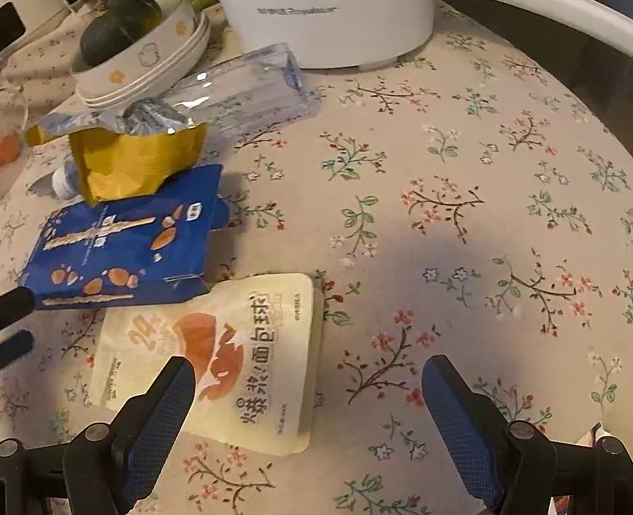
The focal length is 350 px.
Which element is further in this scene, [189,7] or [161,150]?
[189,7]

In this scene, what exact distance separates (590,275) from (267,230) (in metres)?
0.219

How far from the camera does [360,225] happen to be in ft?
0.712

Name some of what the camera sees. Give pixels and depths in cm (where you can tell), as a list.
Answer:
- floral tablecloth [477,187]: 21.7 cm
- clear plastic bottle [240,91]
- blue snack box [126,244]: 19.6 cm
- crumpled yellow bag [132,159]: 19.9 cm
- cream pouch [217,352]: 18.4 cm

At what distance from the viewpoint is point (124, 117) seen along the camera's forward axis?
0.192m

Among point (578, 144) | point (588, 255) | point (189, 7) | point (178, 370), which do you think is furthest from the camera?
point (189, 7)

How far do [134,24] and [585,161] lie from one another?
0.429 m

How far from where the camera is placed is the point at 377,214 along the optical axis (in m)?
0.219

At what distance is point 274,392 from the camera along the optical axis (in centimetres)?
16.3

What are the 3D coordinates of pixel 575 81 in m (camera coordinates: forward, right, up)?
(0.334, 0.356, 0.243)

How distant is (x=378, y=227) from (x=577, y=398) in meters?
0.164

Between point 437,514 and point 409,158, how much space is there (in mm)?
225

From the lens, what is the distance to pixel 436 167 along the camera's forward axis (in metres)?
0.229

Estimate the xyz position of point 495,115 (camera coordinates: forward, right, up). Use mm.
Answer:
(246, 150, 119)

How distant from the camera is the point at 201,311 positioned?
18.9 centimetres

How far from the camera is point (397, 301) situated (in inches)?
7.58

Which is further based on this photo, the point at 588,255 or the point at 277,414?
the point at 588,255

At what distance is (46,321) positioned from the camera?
223mm
